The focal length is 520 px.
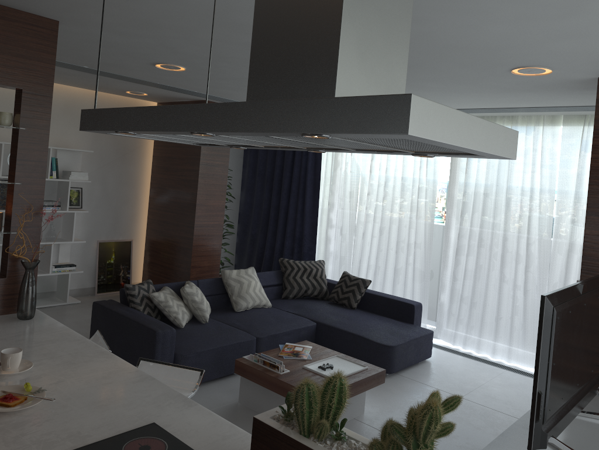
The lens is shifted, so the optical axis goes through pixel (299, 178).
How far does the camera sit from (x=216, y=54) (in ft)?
12.3

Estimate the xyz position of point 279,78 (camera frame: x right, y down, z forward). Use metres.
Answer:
(-0.04, -0.21, 1.07)

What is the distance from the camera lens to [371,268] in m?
6.58

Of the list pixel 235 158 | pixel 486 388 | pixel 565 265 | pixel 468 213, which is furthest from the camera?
pixel 235 158

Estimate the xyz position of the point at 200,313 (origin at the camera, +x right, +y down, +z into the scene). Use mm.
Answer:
(-902, 1225, 4698)

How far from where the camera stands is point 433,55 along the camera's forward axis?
3.24m

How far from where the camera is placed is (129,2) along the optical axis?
2685 millimetres

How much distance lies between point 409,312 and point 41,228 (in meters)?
3.72

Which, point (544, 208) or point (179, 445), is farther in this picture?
point (544, 208)

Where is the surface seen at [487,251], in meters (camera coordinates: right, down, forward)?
(2.02, 0.78, 5.55)

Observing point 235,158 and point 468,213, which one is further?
point 235,158

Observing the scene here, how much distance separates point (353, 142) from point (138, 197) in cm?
636

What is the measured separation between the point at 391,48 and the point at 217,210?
559 centimetres

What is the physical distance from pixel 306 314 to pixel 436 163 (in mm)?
2305

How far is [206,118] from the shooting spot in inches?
42.0

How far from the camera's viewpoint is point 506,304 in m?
5.39

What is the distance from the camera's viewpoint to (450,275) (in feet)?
19.1

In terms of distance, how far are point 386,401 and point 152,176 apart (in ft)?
14.0

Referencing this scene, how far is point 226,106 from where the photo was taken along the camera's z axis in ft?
3.37

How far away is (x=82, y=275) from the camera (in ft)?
21.2

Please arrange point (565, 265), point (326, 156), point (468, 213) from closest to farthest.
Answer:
point (565, 265) < point (468, 213) < point (326, 156)

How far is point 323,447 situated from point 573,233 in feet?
14.1

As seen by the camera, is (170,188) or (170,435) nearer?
(170,435)
